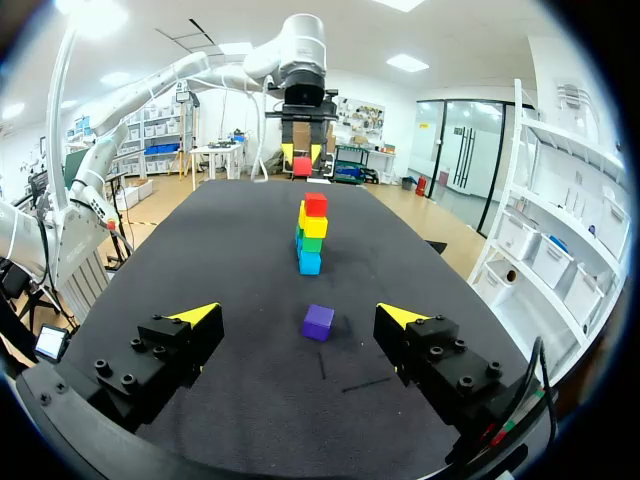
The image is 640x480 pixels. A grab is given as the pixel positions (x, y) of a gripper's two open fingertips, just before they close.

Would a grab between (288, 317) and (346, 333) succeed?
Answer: Yes

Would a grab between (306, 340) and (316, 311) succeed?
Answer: Yes

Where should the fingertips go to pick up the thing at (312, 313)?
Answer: [[296, 320], [338, 332]]

